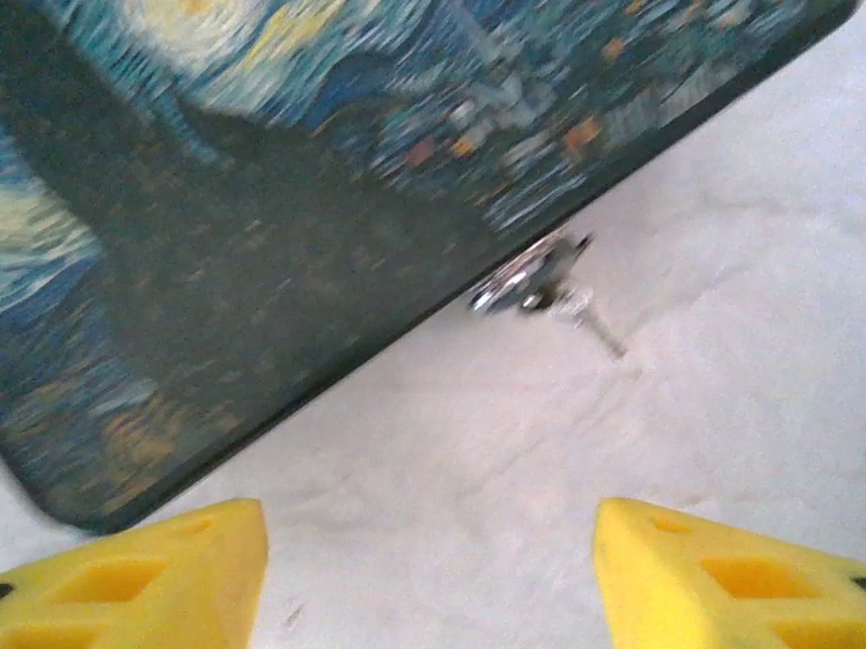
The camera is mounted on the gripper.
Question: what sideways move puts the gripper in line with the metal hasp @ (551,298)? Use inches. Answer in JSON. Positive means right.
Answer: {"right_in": 1.9}

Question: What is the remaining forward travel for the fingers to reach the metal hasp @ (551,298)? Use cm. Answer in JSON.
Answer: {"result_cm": 12.4}

